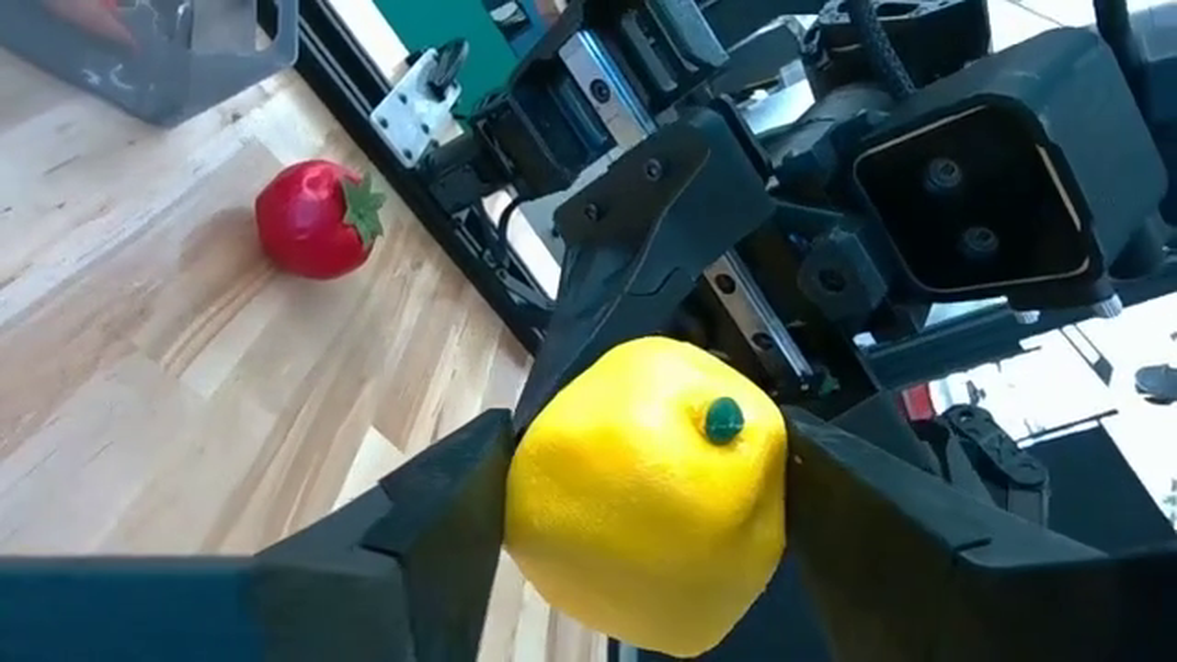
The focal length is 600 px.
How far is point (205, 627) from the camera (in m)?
0.036
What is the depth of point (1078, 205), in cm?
12.0
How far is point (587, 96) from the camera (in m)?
0.154
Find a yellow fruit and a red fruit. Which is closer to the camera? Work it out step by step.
Yellow fruit: at (644, 534), depth ≈ 8.6 cm
Red fruit: at (317, 208), depth ≈ 33.1 cm
Comparison: 8.6 < 33.1
Closer: yellow fruit
